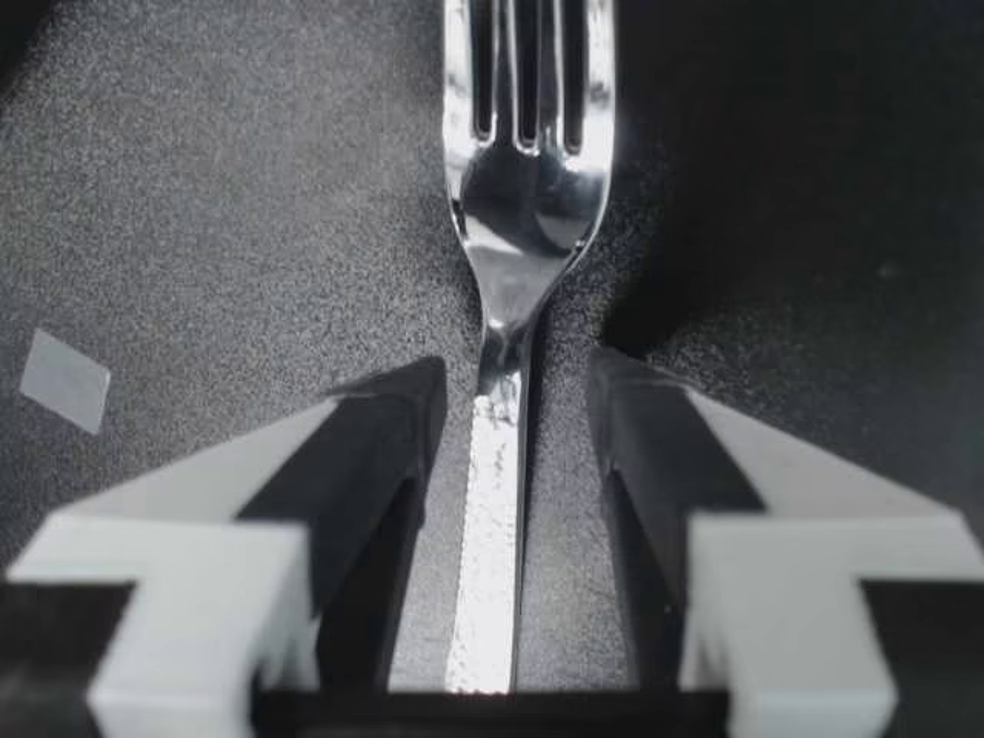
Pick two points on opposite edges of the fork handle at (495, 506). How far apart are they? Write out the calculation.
Real size: about 1.0 cm
Opposite edges: (466, 504), (523, 509)
Size in pixels = sqrt((523 - 466)^2 + (509 - 504)^2) = 57 px
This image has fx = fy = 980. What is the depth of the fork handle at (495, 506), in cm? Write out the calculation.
Depth = focal length * real size / size in pixels = 980 * 1.0 / 57 = 17.2 cm
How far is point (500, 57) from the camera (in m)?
0.13
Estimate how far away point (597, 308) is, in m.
0.15
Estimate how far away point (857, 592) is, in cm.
6.0
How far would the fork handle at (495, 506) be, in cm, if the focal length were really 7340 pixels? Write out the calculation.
Depth = focal length * real size / size in pixels = 7340 * 1.0 / 57 = 128.8 cm
